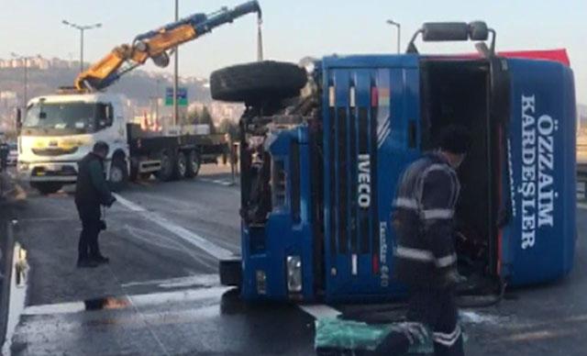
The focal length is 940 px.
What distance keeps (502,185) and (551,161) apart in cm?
73

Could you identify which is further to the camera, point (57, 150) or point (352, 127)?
point (57, 150)

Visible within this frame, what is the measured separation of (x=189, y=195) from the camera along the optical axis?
2292cm

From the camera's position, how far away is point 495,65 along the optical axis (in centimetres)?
822

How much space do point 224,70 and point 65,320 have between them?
277 cm

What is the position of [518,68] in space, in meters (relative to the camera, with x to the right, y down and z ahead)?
(2.03, -0.99, 8.45)

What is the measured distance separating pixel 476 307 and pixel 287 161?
2087 millimetres

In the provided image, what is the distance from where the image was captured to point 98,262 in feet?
38.9

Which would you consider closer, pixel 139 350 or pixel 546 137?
pixel 139 350

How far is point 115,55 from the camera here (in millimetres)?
27484

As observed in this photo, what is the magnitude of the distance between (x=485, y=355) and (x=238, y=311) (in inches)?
103

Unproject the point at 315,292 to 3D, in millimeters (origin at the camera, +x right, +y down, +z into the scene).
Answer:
(201, 1021, 8383)

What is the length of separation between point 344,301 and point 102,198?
14.3 feet

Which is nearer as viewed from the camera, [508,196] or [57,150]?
[508,196]

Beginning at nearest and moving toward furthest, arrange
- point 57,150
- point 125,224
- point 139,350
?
1. point 139,350
2. point 125,224
3. point 57,150

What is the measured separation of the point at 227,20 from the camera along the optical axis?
27.8 meters

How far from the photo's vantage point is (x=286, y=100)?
29.6 ft

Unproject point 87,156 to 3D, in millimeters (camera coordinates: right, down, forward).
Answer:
(-2580, -270, 11750)

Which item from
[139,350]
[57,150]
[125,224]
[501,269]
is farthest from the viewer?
[57,150]

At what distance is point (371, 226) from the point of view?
26.9ft

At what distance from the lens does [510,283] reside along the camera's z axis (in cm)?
890

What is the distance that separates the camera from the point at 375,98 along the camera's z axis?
8.09 m

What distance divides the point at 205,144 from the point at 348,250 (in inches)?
974
